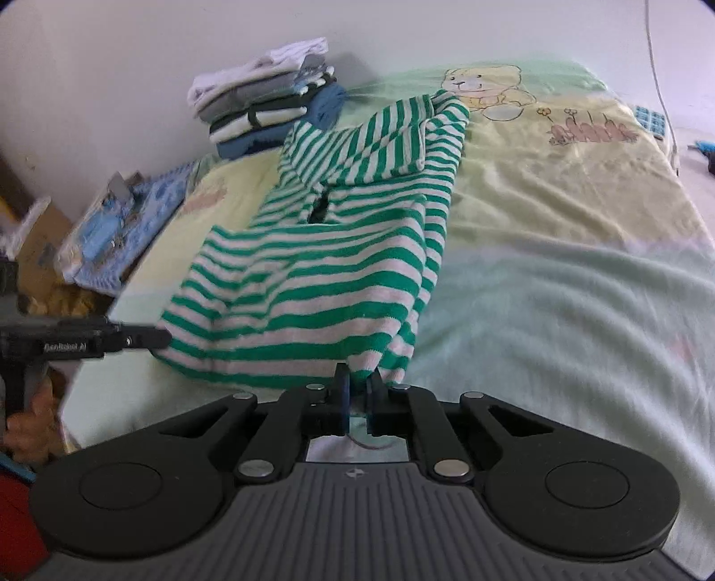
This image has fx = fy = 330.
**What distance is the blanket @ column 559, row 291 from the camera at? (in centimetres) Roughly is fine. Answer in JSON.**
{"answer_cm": 20}

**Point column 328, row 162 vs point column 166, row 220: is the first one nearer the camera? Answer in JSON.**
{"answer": true}

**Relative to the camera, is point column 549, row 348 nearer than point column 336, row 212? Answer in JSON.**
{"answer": true}

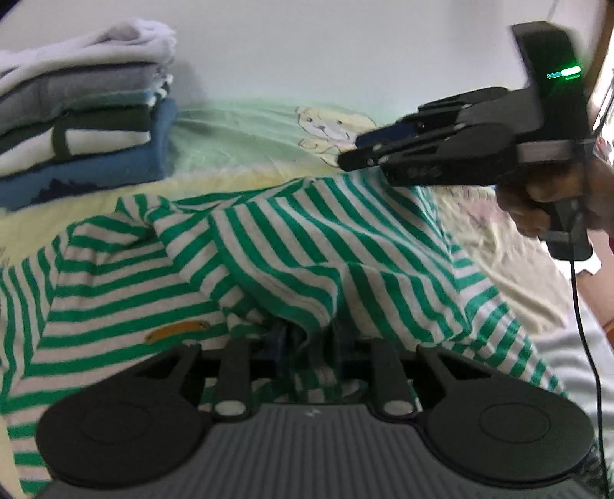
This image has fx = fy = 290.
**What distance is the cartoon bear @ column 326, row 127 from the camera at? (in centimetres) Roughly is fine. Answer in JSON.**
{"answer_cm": 41}

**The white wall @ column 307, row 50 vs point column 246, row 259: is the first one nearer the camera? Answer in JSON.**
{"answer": false}

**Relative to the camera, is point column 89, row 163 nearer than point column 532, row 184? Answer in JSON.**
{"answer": false}

